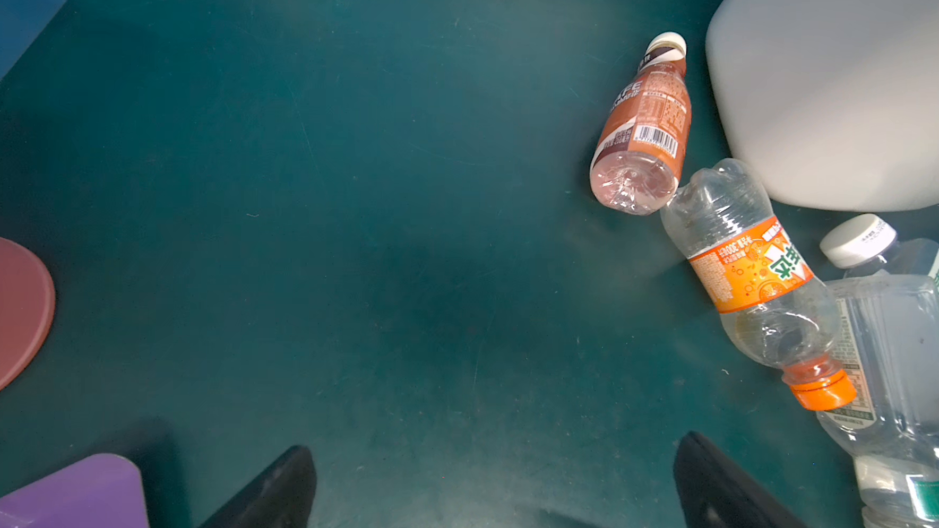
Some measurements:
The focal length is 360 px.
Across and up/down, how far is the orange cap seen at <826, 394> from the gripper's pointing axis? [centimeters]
21 cm to the right, 9 cm down
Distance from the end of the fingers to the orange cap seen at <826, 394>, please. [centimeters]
Approx. 25 cm
